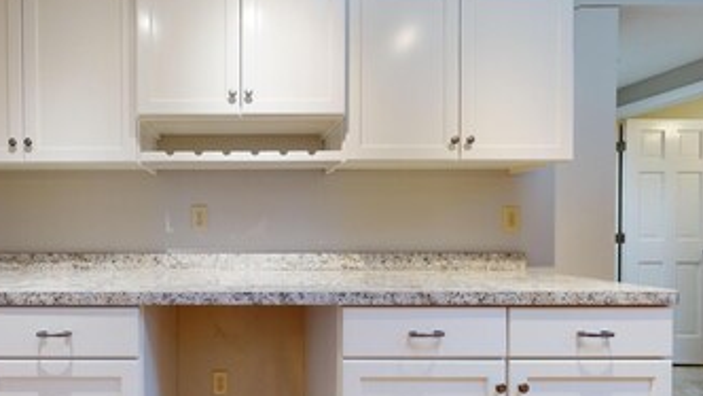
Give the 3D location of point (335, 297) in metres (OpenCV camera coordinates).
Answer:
(-0.06, 0.30, 1.54)

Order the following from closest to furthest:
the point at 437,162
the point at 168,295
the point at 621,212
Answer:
1. the point at 168,295
2. the point at 437,162
3. the point at 621,212

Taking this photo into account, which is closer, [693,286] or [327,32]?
[327,32]

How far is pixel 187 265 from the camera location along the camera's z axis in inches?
86.3

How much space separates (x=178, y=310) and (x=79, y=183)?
0.74 m

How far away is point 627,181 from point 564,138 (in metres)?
2.77

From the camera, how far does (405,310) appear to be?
5.24 ft

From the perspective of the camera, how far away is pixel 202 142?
217 cm

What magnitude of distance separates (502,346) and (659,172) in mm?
3635

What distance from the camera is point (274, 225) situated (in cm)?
230

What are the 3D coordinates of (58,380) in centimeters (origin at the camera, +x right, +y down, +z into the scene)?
(-88, 55, 135)

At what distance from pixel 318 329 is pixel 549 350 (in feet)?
2.46

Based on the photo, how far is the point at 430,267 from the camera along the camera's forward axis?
2401mm

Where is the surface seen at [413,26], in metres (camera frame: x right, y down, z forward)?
(0.20, -0.64, 2.07)

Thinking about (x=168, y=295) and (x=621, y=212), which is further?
(x=621, y=212)

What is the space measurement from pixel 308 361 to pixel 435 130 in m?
1.09

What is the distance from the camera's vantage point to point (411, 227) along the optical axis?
7.98 ft

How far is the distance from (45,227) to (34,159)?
1.52 ft

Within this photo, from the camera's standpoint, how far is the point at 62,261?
205cm

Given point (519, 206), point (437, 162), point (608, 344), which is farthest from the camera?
point (519, 206)

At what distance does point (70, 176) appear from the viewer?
2.10m

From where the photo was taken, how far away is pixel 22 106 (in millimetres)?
1741

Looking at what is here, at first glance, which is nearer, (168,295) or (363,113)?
(168,295)
